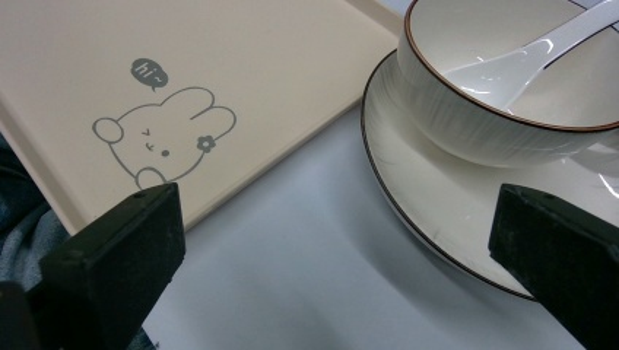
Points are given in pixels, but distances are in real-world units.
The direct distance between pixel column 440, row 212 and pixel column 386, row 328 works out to 7cm.
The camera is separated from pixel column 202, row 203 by 17cm.
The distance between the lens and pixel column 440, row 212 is 18cm.
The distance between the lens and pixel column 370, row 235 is 18cm.
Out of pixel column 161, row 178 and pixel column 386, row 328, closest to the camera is pixel column 386, row 328.
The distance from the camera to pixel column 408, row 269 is 17cm.
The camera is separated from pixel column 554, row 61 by 17cm.
